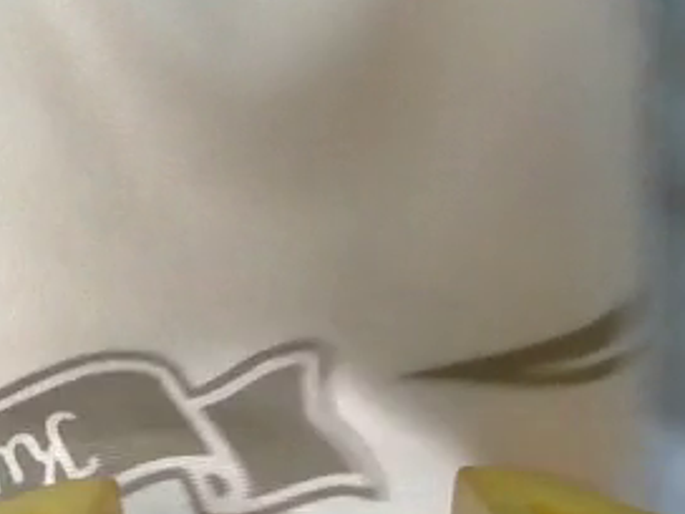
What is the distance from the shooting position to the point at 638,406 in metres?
0.11

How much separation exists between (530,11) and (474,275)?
29 mm

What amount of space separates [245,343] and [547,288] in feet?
0.11

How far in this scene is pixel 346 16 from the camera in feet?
0.30

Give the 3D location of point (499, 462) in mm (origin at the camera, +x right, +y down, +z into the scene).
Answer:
(17, 23, 115)

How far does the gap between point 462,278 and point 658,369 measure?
23mm

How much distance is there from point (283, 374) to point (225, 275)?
13 millimetres

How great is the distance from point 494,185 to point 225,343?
0.115ft

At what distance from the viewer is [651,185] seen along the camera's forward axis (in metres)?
0.10

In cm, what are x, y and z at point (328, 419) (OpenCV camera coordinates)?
(-0.2, 1.8, 11.4)

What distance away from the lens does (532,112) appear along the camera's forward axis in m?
0.10

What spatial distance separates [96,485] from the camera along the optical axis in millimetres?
89

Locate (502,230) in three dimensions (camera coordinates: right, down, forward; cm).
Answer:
(1.6, -0.3, 10.2)

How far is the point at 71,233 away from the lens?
4.14 inches

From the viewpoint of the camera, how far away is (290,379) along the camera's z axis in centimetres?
11.2

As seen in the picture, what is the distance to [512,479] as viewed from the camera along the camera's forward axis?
91 mm

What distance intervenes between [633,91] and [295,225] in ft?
0.12

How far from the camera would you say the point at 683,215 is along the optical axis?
0.325 feet
